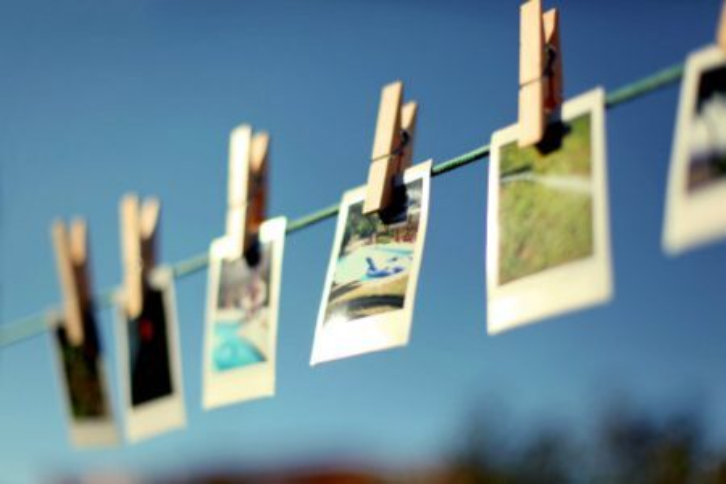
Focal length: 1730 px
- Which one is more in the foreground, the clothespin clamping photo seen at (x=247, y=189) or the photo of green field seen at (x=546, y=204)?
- The photo of green field
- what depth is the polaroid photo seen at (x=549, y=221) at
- 70.0 cm
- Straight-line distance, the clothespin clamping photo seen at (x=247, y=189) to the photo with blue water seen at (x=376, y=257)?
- 12.7 cm
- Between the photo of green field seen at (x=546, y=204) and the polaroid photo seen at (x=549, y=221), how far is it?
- 0.9 cm
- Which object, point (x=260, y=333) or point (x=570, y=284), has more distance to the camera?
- Point (x=260, y=333)
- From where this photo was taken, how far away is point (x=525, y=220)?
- 71.3 cm
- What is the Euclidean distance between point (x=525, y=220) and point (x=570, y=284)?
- 4.9 cm
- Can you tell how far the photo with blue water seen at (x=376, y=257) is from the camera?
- 79.4 cm
